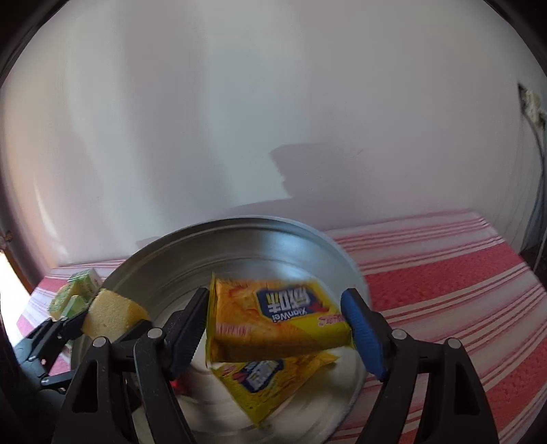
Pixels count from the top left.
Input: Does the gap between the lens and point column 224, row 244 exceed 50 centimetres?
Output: no
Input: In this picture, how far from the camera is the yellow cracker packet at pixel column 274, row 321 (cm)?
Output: The yellow cracker packet at pixel column 274, row 321 sits 9.5 centimetres from the camera.
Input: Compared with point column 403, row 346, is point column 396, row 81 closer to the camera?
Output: no
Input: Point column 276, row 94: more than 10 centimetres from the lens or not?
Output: yes
